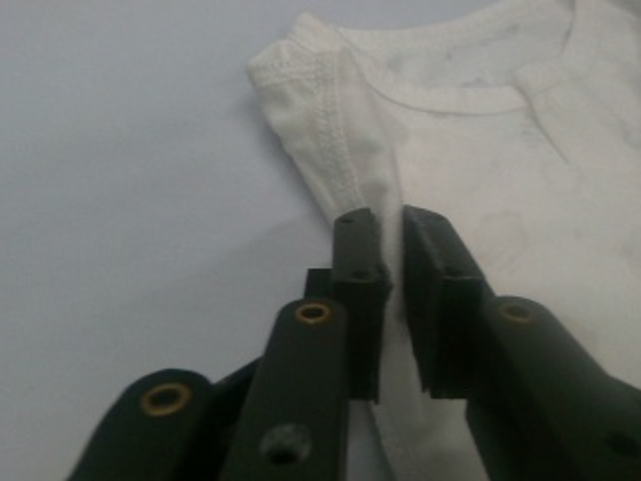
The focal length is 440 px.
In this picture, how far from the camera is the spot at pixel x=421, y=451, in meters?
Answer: 0.079 meters
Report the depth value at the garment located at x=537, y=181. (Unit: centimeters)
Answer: 12.4 centimeters
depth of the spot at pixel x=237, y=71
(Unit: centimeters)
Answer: 13.8 centimeters
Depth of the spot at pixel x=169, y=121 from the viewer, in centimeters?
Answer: 12.7 centimeters
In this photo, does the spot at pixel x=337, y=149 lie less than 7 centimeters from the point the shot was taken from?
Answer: No
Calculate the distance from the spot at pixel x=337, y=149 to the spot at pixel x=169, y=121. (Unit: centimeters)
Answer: 5.5 centimeters
